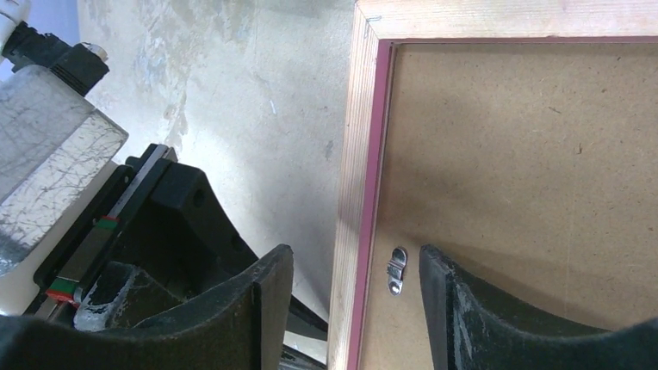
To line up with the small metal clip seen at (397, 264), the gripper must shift right.
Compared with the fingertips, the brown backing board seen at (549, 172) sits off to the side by 0.065 metres right.
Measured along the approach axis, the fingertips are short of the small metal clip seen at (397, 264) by 0.006 metres.
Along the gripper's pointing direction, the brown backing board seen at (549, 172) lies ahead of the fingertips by 0.007 metres.
